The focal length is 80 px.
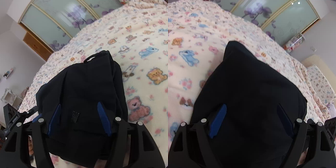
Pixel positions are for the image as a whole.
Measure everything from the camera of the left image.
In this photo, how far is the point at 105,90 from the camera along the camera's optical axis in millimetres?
124

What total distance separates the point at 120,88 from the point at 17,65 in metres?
3.28

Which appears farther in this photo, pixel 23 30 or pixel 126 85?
pixel 23 30

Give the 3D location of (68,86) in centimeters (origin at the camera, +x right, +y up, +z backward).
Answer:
(-3.3, -0.5, -17.2)

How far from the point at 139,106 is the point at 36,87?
77.5cm

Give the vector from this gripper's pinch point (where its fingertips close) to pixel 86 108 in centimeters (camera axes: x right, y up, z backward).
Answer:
(1.1, -0.5, -0.6)

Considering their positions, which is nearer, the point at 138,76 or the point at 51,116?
the point at 51,116

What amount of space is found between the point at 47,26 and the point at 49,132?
2.45 m

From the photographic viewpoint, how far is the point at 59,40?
1.97 meters

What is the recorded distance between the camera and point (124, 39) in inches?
7.90

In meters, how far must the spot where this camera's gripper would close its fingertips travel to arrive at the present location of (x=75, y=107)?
0.02

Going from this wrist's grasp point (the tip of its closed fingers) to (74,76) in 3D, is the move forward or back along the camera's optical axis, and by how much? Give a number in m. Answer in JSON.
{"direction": "forward", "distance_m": 0.047}

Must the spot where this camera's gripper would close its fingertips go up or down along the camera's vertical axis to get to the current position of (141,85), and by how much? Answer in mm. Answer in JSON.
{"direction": "up", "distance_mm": 35}

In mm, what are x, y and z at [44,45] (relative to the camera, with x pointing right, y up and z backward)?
(-1199, 1199, -2052)

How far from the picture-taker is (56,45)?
2100mm

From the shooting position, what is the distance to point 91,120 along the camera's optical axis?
0.12 meters

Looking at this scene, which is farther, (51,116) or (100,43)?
(100,43)

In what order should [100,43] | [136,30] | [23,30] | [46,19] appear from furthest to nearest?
[23,30] → [46,19] → [100,43] → [136,30]

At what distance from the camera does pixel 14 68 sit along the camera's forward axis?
79.24 inches

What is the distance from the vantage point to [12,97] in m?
1.56

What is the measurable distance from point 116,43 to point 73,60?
8.67 inches

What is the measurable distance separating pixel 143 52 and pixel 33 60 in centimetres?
359.4

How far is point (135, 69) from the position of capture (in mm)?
127

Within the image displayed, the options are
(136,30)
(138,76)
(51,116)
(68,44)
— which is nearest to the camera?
(51,116)

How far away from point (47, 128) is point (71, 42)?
3.357ft

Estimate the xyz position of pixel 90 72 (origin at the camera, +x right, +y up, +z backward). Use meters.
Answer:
(0.012, 0.023, -0.160)

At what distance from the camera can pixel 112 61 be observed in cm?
14.1
